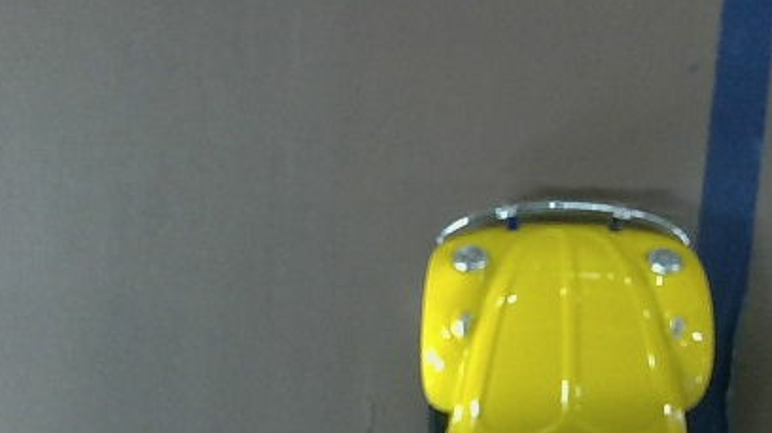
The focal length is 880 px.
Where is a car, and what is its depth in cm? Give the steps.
Position in the image: (568, 309)
Edges: (443, 424), (685, 424)
Apparent size = 685 - 443 = 242 px
Actual size ~ 3.7 cm
Depth = focal length * actual size / apparent size = 880 * 3.7 / 242 = 13.5 cm
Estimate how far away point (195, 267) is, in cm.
16.1
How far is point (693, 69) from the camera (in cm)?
15.7
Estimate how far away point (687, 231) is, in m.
0.161
